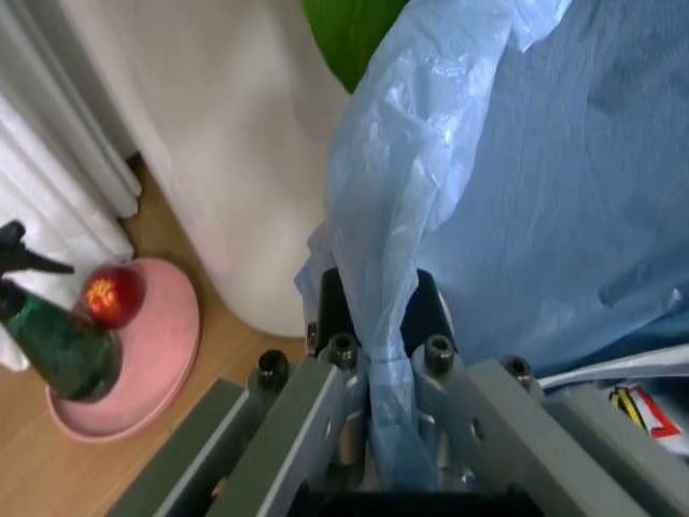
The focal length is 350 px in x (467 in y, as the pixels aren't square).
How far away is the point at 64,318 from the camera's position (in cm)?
40.9

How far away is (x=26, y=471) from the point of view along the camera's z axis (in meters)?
0.447

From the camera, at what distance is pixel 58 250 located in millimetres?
443

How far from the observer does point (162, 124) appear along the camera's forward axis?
0.935 feet

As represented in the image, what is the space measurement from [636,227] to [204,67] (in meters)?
0.274

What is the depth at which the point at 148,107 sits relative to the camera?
0.278 metres

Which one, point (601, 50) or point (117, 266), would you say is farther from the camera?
point (117, 266)

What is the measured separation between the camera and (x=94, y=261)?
482mm

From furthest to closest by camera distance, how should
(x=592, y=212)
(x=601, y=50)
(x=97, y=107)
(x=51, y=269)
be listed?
(x=97, y=107) → (x=51, y=269) → (x=592, y=212) → (x=601, y=50)

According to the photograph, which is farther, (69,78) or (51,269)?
(69,78)

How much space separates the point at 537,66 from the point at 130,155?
2.216ft

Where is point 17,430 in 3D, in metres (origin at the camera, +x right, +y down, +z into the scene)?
(-0.439, 0.172, 0.468)

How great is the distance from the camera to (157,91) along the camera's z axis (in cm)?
25.8

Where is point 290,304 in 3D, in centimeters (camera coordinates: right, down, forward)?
(-6.5, 4.2, 44.4)

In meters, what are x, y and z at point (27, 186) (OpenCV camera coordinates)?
(-0.360, -0.064, 0.394)

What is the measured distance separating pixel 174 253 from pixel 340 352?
55.9cm

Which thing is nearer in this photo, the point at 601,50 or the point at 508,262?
the point at 601,50

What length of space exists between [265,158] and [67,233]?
1.120 ft

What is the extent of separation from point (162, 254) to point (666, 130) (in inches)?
24.19

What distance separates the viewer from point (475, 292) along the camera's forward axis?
23.1 cm

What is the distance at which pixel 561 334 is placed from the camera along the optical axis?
0.710 ft

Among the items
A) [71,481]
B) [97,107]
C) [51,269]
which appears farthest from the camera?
[97,107]

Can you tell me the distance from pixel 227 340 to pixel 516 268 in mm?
414
